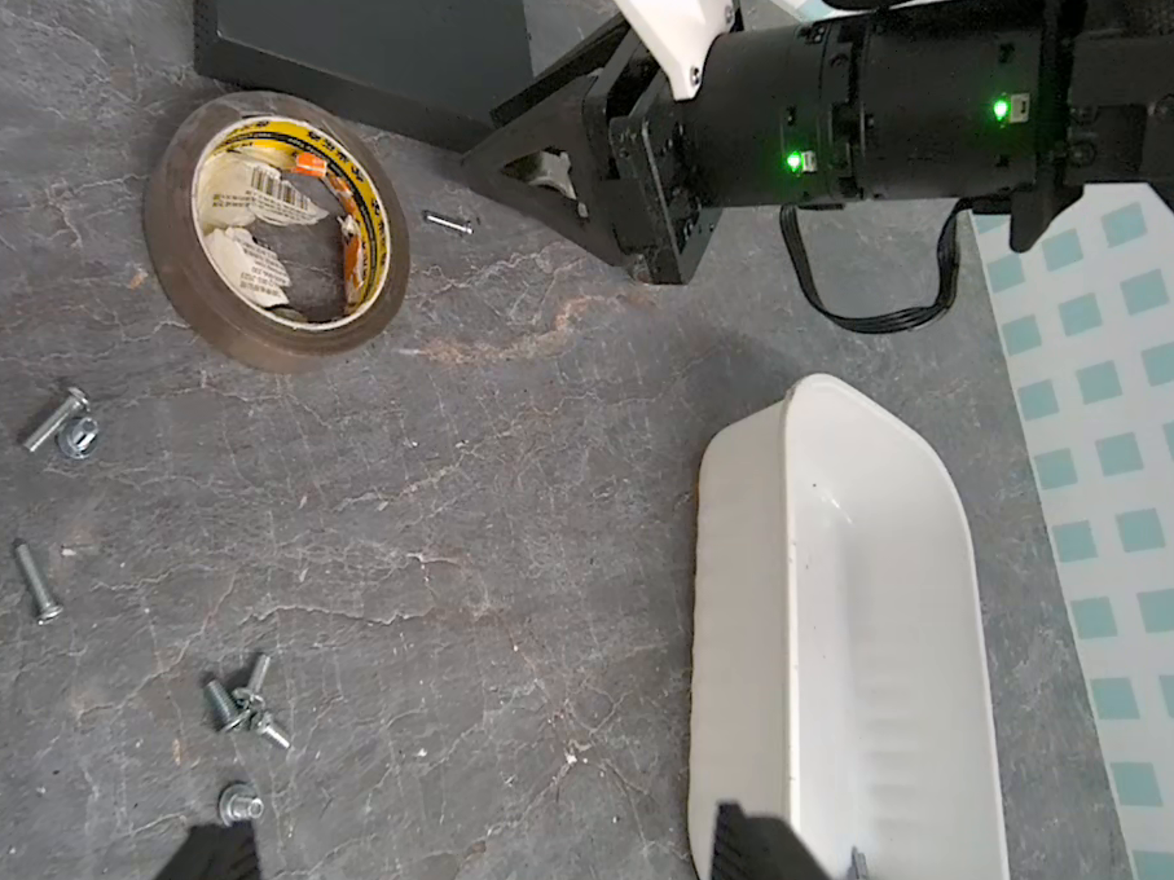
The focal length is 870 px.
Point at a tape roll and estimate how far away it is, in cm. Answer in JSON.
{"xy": [276, 131], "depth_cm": 33.3}
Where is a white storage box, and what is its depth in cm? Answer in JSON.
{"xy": [845, 729], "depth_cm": 45.5}
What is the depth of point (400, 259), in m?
0.351
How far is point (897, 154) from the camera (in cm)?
26.3
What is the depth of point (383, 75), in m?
0.361
